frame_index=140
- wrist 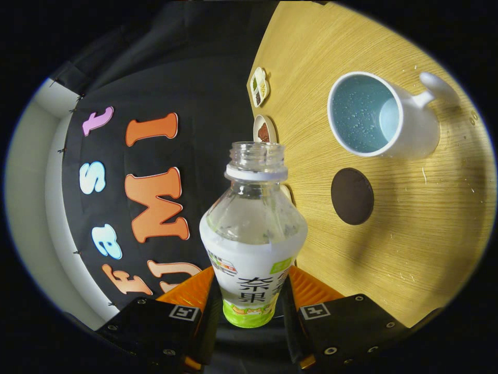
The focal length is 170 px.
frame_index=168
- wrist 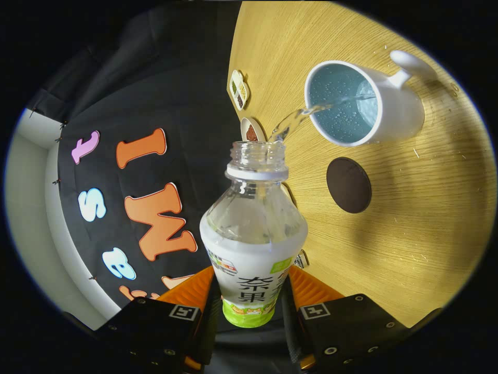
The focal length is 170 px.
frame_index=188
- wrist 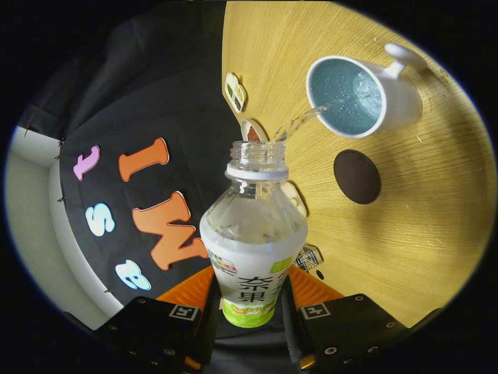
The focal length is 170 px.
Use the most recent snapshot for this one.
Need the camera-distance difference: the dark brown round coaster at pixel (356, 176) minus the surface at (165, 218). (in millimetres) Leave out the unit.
-403

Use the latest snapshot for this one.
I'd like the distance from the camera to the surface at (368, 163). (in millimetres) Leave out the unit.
235

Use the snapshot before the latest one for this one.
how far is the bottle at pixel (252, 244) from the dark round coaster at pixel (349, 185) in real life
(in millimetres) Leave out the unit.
279

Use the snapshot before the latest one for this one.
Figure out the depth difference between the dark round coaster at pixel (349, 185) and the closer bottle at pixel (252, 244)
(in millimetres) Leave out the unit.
205

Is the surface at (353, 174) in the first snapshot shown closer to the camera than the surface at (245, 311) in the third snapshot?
no

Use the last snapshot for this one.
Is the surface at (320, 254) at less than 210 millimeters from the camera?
no

